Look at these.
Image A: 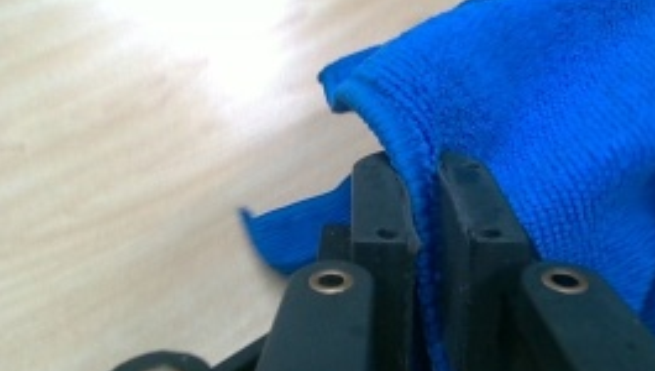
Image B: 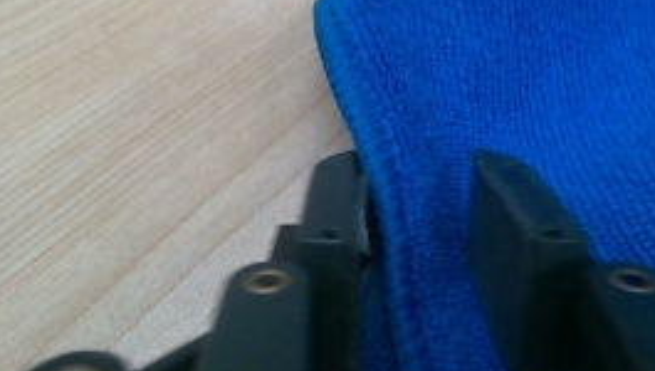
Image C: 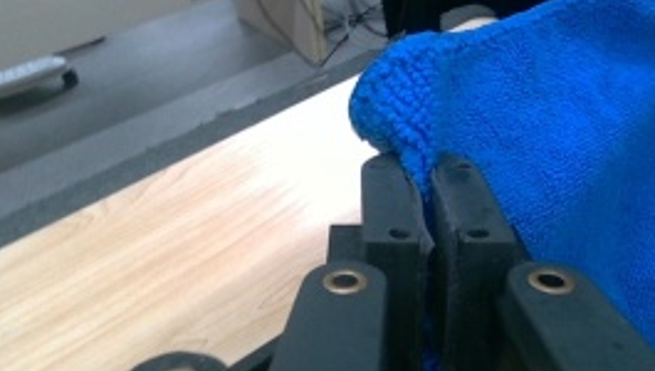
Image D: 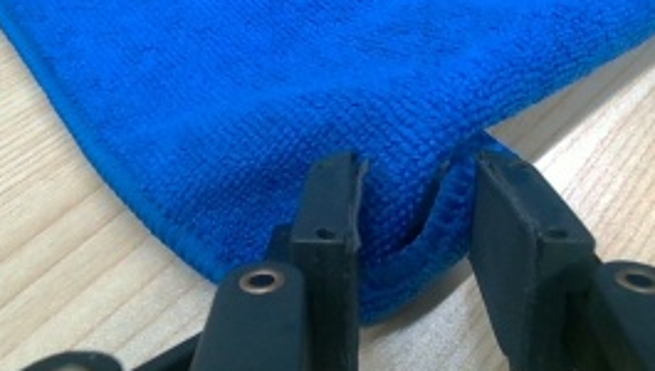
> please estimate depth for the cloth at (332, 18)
It's roughly 154 mm from the lens.
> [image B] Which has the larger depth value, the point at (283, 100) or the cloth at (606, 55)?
the point at (283, 100)
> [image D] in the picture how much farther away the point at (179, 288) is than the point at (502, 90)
Roughly 21 mm farther from the camera.
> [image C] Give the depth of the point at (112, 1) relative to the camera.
The depth is 1375 mm.
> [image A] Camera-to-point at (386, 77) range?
It's about 110 mm away.
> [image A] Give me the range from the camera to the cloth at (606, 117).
Around 113 mm.
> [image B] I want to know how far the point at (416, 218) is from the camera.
It's about 96 mm away.
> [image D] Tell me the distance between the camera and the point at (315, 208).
Looks like 81 mm.
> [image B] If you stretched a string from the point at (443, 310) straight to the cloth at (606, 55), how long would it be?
Just about 71 mm.
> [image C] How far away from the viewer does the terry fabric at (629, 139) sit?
About 162 mm.
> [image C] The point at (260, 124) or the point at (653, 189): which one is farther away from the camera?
The point at (260, 124) is more distant.
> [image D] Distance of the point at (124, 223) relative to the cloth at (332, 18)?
Somewhere around 79 mm.
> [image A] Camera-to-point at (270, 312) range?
Maybe 200 mm.
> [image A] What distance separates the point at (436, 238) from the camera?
95 mm from the camera.
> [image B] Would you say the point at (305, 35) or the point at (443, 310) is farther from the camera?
Looks like the point at (305, 35).
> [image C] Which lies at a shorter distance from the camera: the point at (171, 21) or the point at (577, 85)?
It looks like the point at (577, 85) is nearer.
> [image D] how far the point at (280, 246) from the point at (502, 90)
Straight line: 54 mm.
